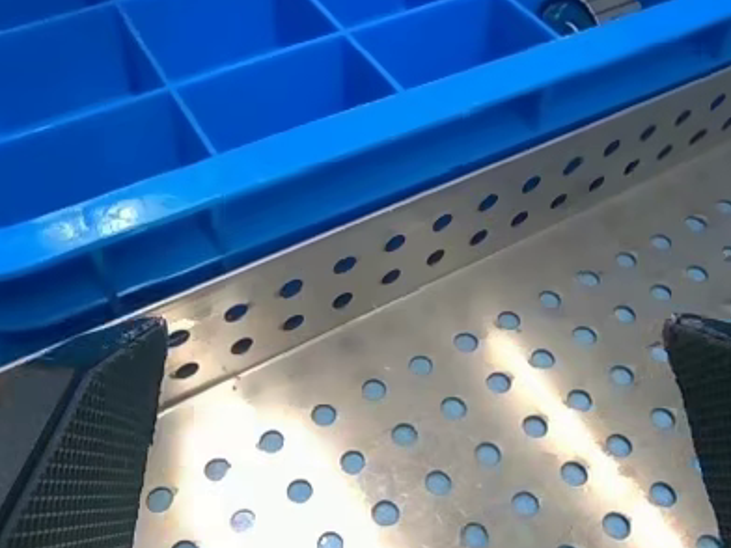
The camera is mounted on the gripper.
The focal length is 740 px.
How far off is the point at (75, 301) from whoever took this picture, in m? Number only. 0.165
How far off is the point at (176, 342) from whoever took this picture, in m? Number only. 0.179
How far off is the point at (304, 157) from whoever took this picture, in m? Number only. 0.175
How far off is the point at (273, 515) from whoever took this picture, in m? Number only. 0.181
